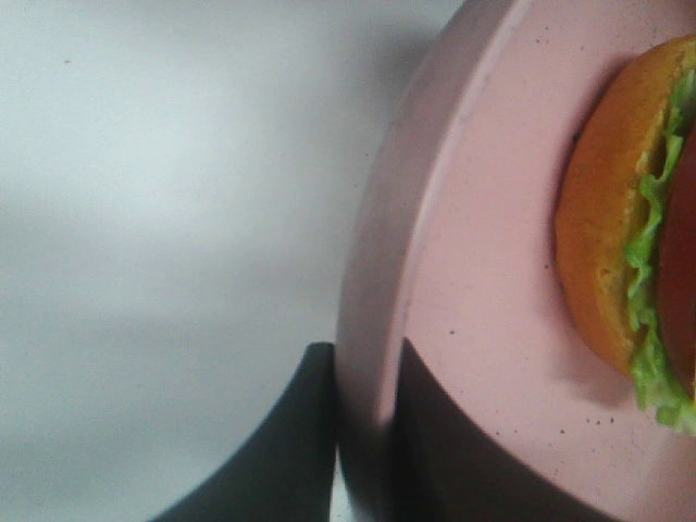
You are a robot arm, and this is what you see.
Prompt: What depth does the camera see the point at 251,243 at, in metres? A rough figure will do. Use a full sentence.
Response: The point at 251,243 lies at roughly 0.21 metres from the camera.

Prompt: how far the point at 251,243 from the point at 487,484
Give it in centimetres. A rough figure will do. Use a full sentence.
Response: The estimated distance from the point at 487,484 to the point at 251,243 is 15 centimetres.

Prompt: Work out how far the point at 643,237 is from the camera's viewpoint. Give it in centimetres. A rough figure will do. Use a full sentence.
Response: The depth of the point at 643,237 is 15 centimetres.

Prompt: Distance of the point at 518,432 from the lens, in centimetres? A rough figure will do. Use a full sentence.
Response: The distance from the camera to the point at 518,432 is 16 centimetres.

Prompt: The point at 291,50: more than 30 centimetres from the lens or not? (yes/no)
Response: No.

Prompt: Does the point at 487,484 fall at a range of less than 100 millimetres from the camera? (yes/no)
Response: Yes.

